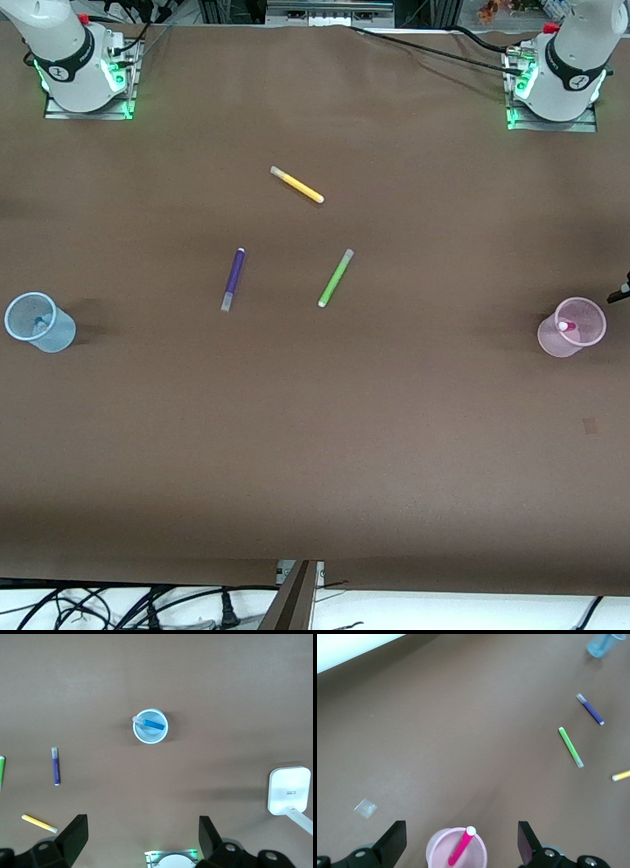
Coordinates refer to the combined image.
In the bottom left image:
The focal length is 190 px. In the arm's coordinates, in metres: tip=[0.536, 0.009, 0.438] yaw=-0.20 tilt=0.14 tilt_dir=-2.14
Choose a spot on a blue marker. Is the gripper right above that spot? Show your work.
Blue marker: pixel (151, 724)
Where the gripper would land: (158, 742)
Gap right in the image ≈ -0.020 m
Gap up in the image ≈ 0.043 m
Image right, in the arm's axes = (cos(yaw), sin(yaw)) = (cos(-0.20), sin(-0.20)) = (0.980, -0.199)
Image up, in the arm's axes = (-sin(yaw), cos(yaw)) = (0.199, 0.980)
Move = gap right × image right + gap up × image up = -0.020 × (0.980, -0.199) + 0.043 × (0.199, 0.980) = (-0.011, 0.046) m
New position = tip + move = (0.536, 0.009) + (-0.011, 0.046) = (0.525, 0.055) m
Distance to move = √((-0.011)² + 0.046²) = 0.047 m
Lined up (within 0.02 m)? 0.047 ≥ 0.02, so no
